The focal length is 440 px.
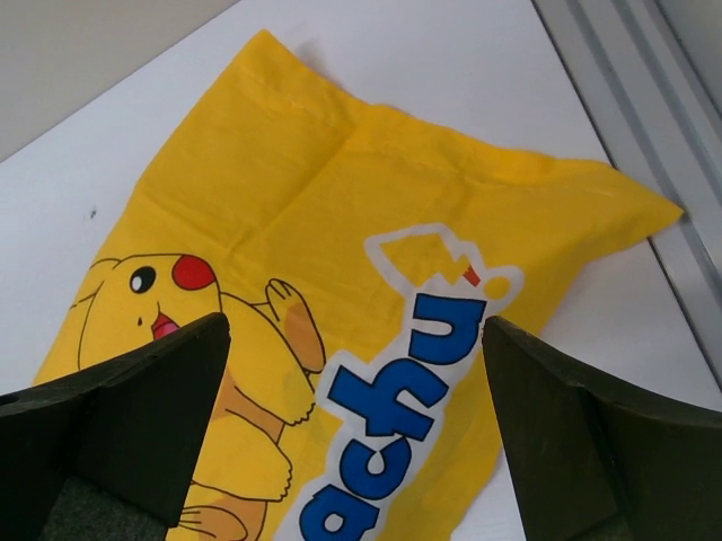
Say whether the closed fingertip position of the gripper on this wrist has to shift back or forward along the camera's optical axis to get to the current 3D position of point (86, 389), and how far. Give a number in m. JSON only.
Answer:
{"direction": "back", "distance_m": 0.066}

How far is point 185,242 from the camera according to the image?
35.5 centimetres

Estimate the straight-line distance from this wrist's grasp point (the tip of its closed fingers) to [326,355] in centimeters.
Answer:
15.0

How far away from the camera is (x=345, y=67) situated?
433 mm

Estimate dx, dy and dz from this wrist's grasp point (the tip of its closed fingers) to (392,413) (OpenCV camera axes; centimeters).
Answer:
(2.0, 7.2, 13.1)

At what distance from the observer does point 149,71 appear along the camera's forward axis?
1.704ft

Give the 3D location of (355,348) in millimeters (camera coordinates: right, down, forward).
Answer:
(-9, 52, 290)

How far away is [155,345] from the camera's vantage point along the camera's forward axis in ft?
0.36

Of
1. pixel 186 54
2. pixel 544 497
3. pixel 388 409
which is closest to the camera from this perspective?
pixel 544 497

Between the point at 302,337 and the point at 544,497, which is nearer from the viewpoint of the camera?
the point at 544,497

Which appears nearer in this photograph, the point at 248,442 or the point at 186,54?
the point at 248,442

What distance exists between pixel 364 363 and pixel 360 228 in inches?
4.16

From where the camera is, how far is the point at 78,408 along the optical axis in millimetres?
74

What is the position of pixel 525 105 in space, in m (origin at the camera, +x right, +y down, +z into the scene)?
(0.131, -0.137, 0.370)

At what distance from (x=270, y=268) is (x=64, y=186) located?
39.4 cm

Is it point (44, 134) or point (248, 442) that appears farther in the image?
point (44, 134)

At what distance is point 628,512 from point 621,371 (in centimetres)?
29.8

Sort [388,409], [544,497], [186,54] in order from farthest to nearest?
[186,54]
[388,409]
[544,497]

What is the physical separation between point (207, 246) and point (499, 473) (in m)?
0.29

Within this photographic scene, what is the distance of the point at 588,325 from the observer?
1.096 ft

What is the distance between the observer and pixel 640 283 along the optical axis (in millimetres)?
325

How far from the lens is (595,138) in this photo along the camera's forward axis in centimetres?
34.9

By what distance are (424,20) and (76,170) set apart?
0.45 metres

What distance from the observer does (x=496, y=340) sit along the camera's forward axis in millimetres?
133

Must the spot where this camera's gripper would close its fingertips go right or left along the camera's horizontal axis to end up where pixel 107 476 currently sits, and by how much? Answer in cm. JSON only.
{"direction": "left", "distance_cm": 4.3}

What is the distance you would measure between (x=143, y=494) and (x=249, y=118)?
13.80 inches

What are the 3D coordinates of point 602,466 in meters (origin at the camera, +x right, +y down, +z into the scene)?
(0.038, 0.032, 0.072)
